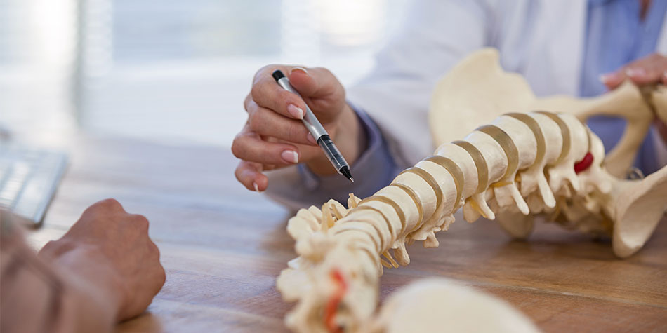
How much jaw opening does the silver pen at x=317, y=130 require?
~11 mm
